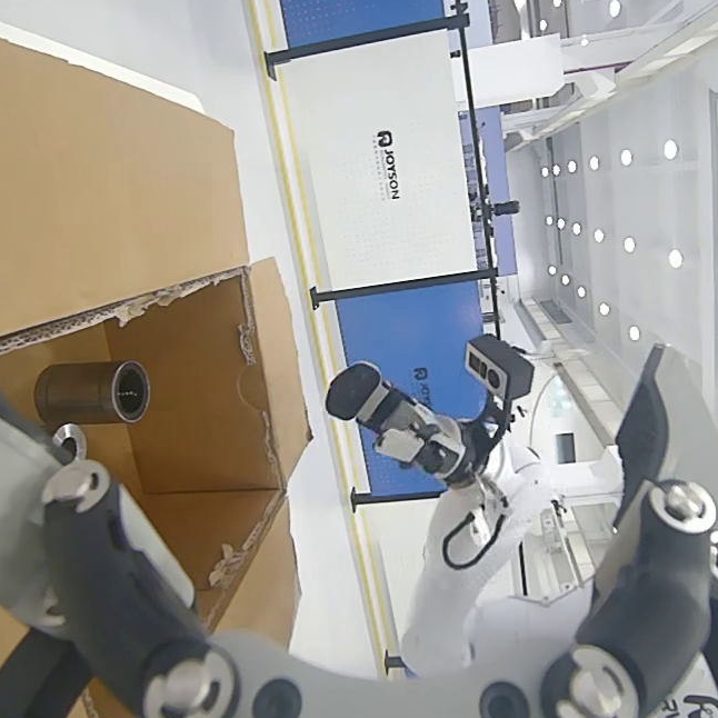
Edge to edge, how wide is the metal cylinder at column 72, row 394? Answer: 4.8cm.
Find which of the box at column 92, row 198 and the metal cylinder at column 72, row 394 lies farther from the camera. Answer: The metal cylinder.
